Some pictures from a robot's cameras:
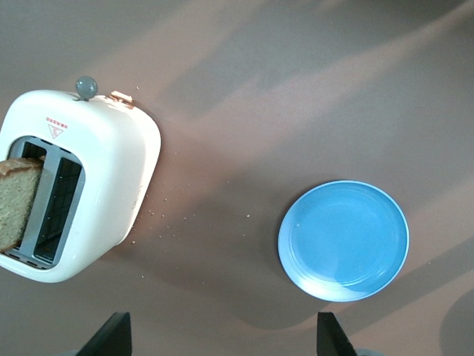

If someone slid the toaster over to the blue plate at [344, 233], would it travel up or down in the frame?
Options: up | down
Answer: down
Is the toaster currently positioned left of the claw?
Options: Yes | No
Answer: Yes
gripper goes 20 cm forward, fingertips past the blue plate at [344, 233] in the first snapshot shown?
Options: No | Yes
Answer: No
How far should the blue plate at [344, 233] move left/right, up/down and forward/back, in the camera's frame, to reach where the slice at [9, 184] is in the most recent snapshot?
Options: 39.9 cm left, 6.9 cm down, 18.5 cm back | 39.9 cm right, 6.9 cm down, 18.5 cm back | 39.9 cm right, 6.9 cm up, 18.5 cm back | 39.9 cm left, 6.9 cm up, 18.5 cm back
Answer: 39.9 cm left, 6.9 cm up, 18.5 cm back
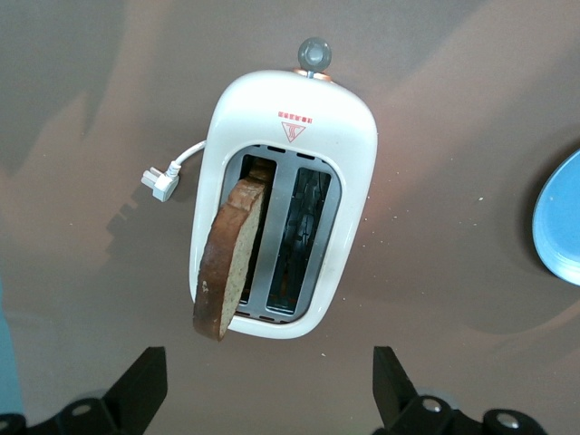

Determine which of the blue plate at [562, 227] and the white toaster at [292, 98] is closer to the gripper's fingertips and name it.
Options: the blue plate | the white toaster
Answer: the white toaster
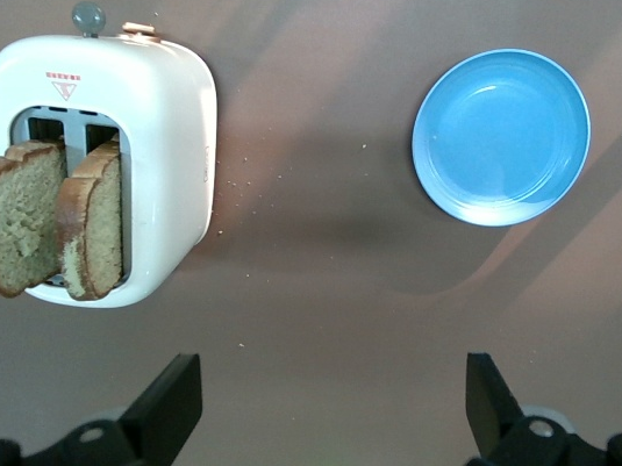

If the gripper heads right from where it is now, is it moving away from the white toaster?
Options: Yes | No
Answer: Yes
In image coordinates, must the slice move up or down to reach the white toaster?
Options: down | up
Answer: up
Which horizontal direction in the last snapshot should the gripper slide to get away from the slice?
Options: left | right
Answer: right
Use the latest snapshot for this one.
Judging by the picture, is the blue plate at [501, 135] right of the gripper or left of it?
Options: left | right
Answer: right
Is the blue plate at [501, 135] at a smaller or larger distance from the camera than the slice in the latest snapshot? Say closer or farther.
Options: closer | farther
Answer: farther
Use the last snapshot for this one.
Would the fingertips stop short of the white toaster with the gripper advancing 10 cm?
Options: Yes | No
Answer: Yes
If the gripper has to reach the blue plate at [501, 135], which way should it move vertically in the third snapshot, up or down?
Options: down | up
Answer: up
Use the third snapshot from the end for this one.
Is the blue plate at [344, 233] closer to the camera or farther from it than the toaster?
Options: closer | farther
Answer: farther
